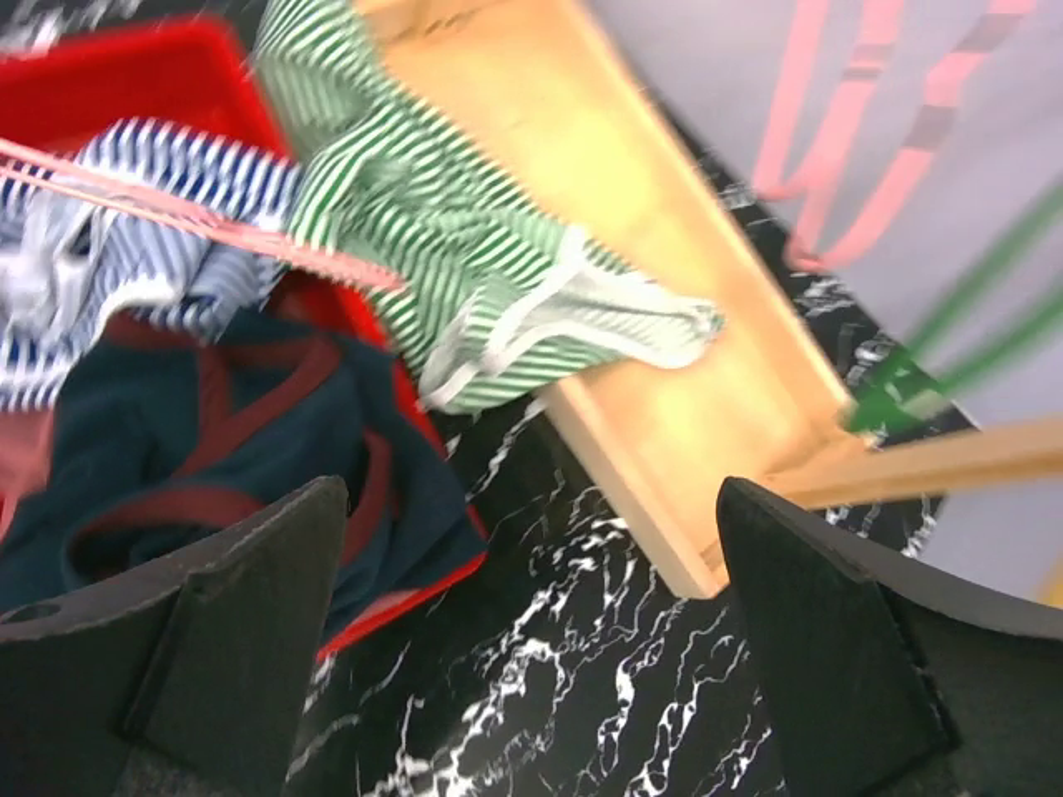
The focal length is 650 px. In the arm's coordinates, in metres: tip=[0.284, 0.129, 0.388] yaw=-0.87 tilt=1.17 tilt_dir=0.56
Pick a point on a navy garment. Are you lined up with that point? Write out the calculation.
Navy garment: at (183, 435)
Going straight down, the gripper lands at: (405, 550)
Offset right in the picture ≈ -0.121 m
Offset up in the picture ≈ 0.057 m
Picture right, in the arm's axes = (cos(yaw), sin(yaw)) = (cos(-0.87), sin(-0.87)) = (0.645, -0.764)
Picture up, in the arm's axes = (-sin(yaw), cos(yaw)) = (0.764, 0.645)
Move = offset right × picture right + offset up × picture up = -0.121 × (0.645, -0.764) + 0.057 × (0.764, 0.645) = (-0.034, 0.129) m
Goal = tip + move = (0.284, 0.129) + (-0.034, 0.129) = (0.250, 0.258) m
Distance to move = √((-0.034)² + 0.129²) = 0.133 m
Lined up (within 0.02 m)? 0.133 ≥ 0.02, so no
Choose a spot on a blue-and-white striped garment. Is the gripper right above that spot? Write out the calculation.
Blue-and-white striped garment: at (78, 264)
Going straight down, the gripper lands at: (405, 550)
Offset right in the picture ≈ -0.194 m
Offset up in the picture ≈ 0.161 m
Picture right, in the arm's axes = (cos(yaw), sin(yaw)) = (cos(-0.87), sin(-0.87)) = (0.645, -0.764)
Picture up, in the arm's axes = (-sin(yaw), cos(yaw)) = (0.764, 0.645)
Move = offset right × picture right + offset up × picture up = -0.194 × (0.645, -0.764) + 0.161 × (0.764, 0.645) = (-0.002, 0.252) m
Goal = tip + move = (0.284, 0.129) + (-0.002, 0.252) = (0.282, 0.381) m
Distance to move = √((-0.002)² + 0.252²) = 0.252 m
Lined up (within 0.02 m)? 0.252 ≥ 0.02, so no
